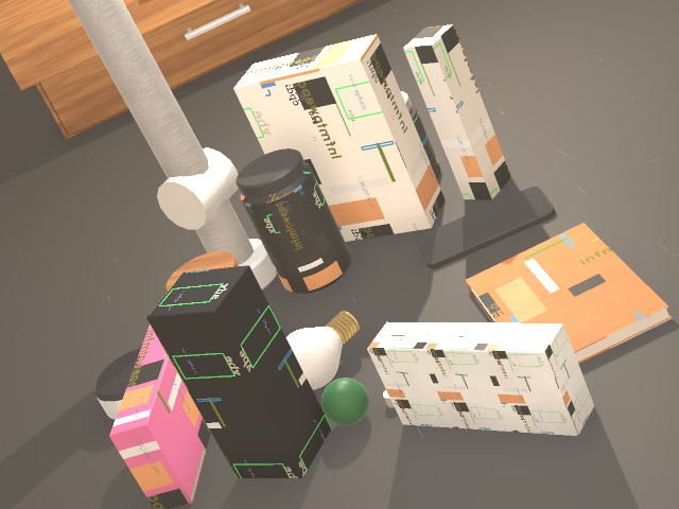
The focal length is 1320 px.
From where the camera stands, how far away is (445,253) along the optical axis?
1359 millimetres

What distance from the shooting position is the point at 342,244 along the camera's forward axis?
1417 mm

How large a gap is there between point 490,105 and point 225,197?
0.395 m

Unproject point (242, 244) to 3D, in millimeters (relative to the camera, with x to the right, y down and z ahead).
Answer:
(-107, -11, 1458)

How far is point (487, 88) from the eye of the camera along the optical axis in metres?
1.690

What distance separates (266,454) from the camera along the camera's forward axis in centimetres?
114.5

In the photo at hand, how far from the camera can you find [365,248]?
57.28 inches

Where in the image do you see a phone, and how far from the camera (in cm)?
(485, 227), 137.3 cm

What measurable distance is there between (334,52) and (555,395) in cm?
50.7

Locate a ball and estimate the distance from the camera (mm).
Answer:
[345,401], 1159 mm

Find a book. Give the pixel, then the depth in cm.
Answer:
(571, 293), 119.8 cm

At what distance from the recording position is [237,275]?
1.100 m

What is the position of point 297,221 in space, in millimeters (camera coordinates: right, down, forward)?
(-43, -35, 1370)

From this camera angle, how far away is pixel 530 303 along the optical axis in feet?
3.969

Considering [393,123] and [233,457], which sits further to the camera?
[393,123]

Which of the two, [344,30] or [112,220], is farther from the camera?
[344,30]

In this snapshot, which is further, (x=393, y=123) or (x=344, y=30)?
(x=344, y=30)

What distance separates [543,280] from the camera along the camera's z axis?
4.049 feet

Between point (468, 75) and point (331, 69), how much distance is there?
0.150 m

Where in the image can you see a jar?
(293,221)

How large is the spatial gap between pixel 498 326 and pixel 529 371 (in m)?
0.052
